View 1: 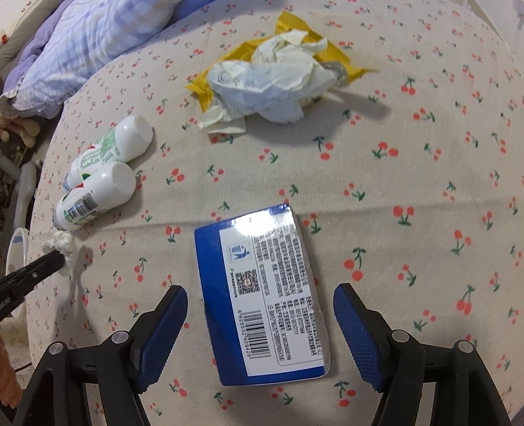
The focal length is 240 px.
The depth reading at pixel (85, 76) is 413 mm.
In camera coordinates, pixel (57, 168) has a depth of 268 mm.
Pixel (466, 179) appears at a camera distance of 121 mm.
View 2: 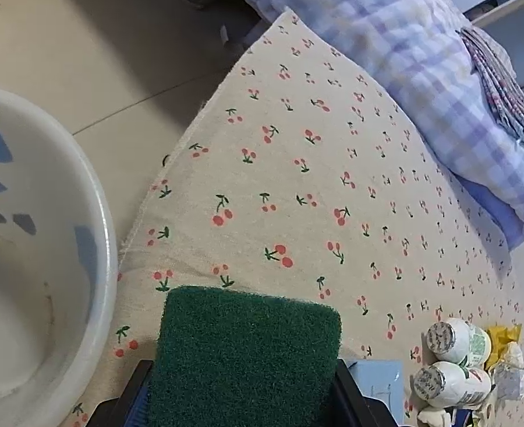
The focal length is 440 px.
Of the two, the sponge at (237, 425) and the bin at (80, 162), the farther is the bin.
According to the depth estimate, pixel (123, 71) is 578 mm from the camera.
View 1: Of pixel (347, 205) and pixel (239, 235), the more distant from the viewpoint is pixel (347, 205).
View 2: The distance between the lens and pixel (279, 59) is 297 mm.
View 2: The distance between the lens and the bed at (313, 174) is 250 mm.
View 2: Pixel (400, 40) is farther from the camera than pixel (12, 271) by 145 mm.
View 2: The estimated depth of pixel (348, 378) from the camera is 89 mm.
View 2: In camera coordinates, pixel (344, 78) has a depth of 344 mm.
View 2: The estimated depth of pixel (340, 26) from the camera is 416 mm.
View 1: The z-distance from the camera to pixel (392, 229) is 130 mm.
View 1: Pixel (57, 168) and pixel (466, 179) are 475 mm apart.
